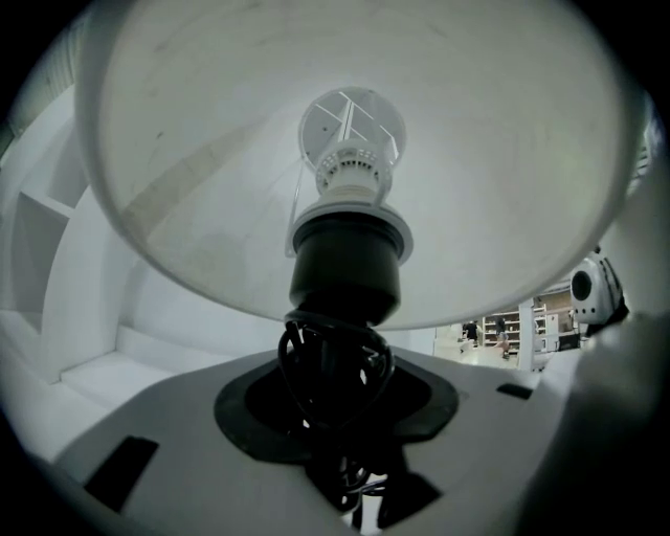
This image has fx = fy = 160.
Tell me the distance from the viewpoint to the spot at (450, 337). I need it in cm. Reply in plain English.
The spot at (450, 337) has a depth from the camera of 107.8 centimeters.
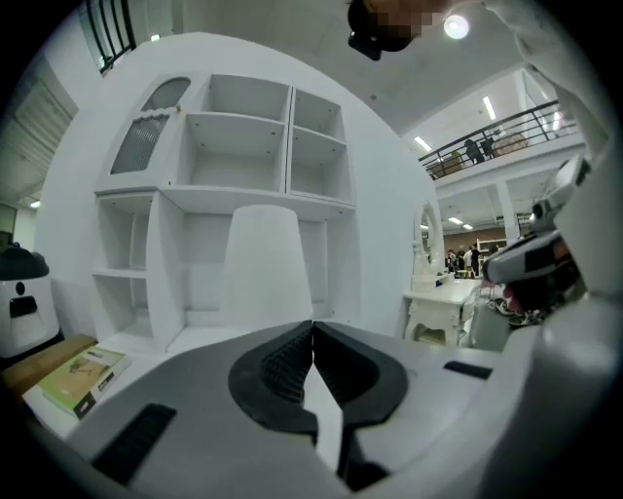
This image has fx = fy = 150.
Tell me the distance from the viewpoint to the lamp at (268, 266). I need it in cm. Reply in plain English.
The lamp at (268, 266) has a depth from the camera of 19.6 centimeters.
